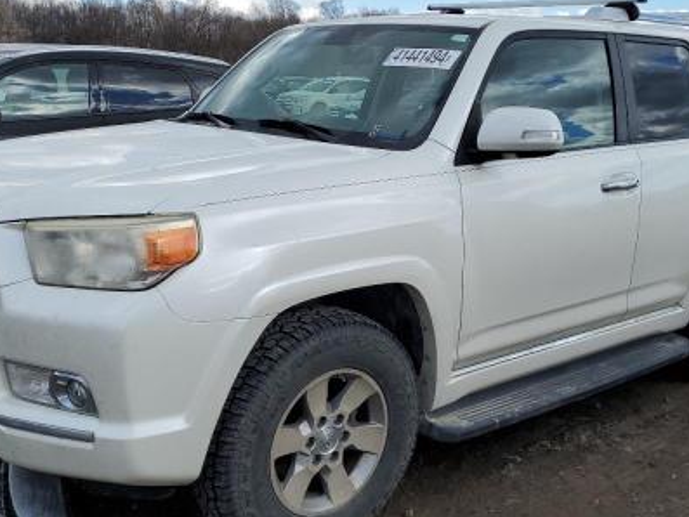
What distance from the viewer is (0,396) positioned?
9.50 ft

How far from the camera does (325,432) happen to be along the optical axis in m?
3.22

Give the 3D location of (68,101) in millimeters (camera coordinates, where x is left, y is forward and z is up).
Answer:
(1945, 6873, 1108)

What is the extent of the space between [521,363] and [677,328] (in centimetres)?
136

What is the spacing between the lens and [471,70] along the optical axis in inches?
146

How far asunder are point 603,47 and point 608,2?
577mm

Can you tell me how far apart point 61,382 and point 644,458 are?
8.63 ft

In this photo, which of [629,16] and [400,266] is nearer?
[400,266]

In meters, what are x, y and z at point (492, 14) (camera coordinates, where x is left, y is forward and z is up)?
(-0.64, 4.18, 1.06)

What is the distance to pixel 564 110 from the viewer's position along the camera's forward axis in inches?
160

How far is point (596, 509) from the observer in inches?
147

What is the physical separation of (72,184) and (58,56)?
169 inches

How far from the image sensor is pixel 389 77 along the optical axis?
152 inches

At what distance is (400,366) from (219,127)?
1.40m

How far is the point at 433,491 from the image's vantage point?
3.83m

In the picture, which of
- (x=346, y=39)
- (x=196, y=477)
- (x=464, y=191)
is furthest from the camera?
(x=346, y=39)

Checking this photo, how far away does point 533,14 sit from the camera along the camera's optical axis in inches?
167

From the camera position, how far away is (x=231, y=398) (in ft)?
9.72

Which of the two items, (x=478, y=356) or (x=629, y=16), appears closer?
(x=478, y=356)

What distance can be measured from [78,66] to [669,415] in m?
4.67

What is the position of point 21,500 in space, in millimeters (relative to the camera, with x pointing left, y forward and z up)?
(1130, 3400, -849)

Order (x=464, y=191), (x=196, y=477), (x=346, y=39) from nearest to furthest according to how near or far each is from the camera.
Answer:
(x=196, y=477) → (x=464, y=191) → (x=346, y=39)
